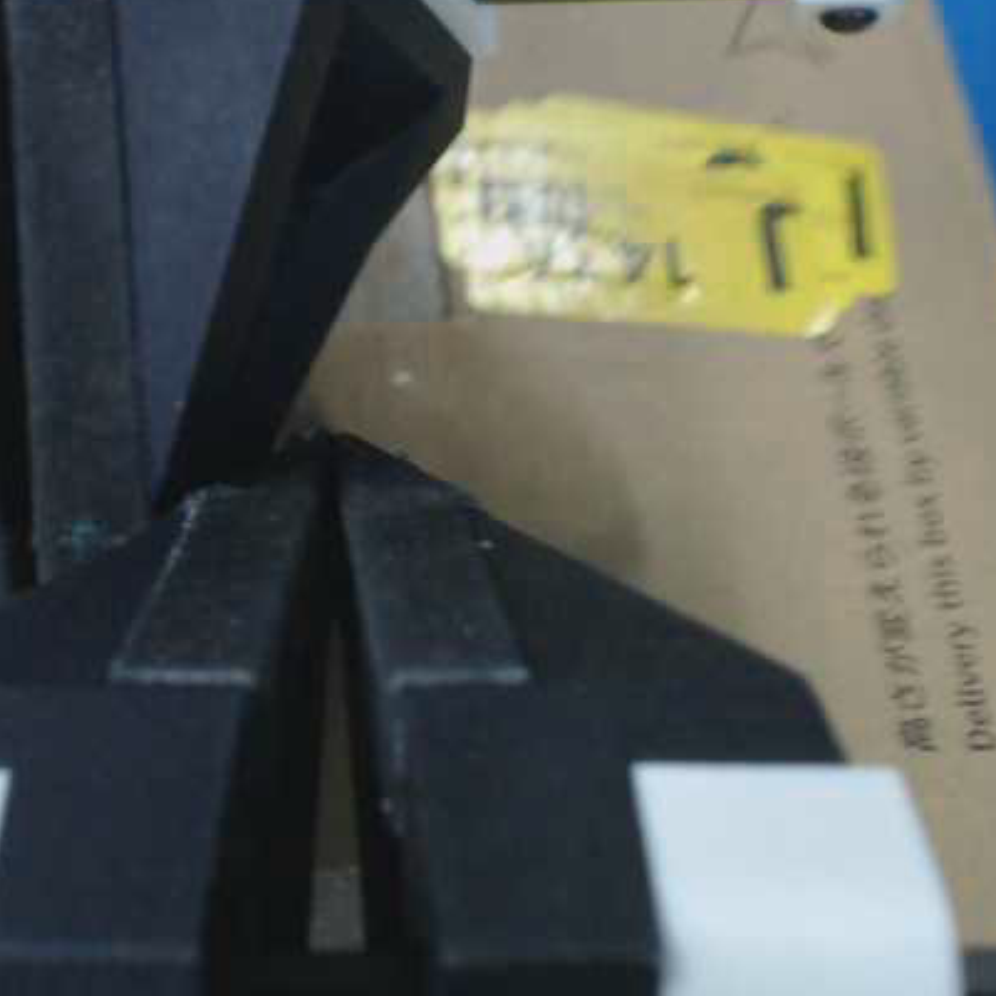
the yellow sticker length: 2.4 in
